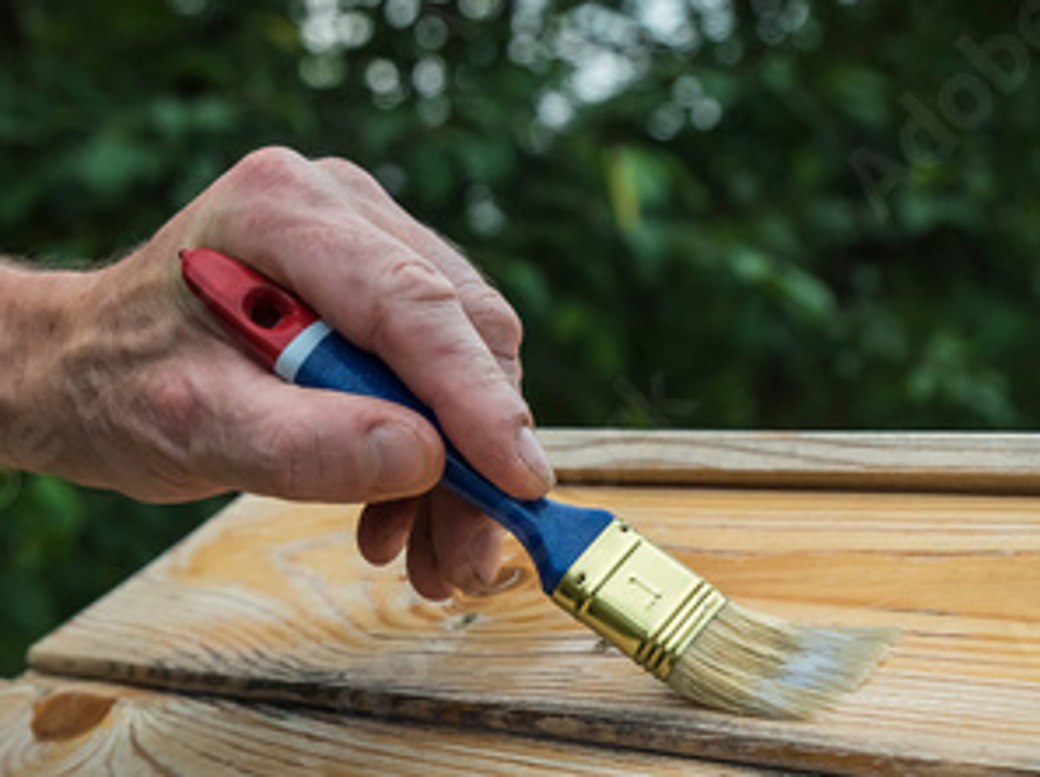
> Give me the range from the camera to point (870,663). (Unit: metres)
Its depth is about 0.606 metres.
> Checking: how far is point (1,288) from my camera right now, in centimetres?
Estimated at 72.3 centimetres.
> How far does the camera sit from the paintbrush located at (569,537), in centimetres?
Somewhere near 64.3 centimetres.
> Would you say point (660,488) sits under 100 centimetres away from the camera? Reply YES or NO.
YES
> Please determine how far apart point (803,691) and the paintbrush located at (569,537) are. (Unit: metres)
I get 0.077 metres.
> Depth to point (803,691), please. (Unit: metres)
Somewhere near 0.602 metres.
